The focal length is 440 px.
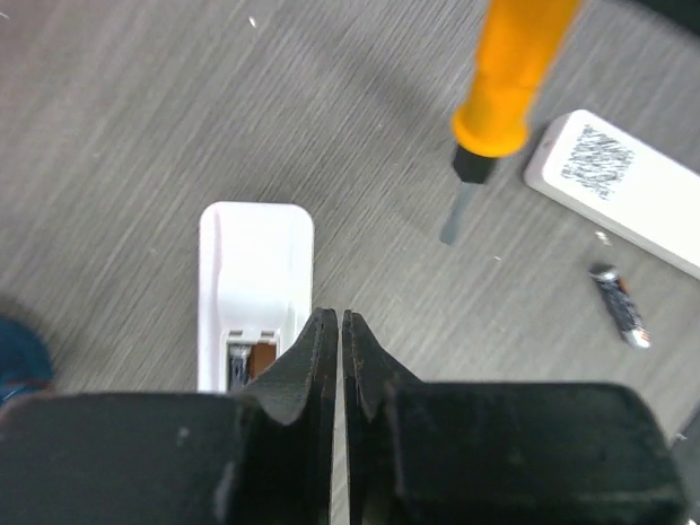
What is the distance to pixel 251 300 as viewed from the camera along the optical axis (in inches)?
7.56

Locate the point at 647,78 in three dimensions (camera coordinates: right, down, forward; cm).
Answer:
(14.2, -8.8, 21.0)

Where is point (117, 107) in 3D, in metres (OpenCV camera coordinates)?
(-0.103, -0.069, 0.195)

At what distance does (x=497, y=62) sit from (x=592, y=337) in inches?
6.87

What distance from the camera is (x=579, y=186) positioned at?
7.54 inches

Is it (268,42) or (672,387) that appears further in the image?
(672,387)

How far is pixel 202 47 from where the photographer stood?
0.643ft

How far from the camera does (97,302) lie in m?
0.201

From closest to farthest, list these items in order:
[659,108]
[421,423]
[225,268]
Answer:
[421,423], [225,268], [659,108]

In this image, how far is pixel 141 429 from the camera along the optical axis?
0.032 meters

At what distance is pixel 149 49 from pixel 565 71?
0.190 m

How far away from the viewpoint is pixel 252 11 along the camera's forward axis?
196 millimetres

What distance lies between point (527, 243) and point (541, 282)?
21mm

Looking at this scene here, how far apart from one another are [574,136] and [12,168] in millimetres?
246

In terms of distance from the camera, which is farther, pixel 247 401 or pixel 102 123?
pixel 102 123

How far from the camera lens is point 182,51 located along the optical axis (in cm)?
19.5

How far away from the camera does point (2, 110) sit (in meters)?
0.192

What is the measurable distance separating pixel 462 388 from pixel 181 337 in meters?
0.193

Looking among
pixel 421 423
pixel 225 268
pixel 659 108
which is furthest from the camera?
pixel 659 108

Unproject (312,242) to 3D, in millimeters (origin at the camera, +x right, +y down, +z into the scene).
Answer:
(-18, -9, 206)

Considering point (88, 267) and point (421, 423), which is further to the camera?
point (88, 267)

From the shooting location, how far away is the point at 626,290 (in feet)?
0.687

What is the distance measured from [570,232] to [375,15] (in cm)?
13.7
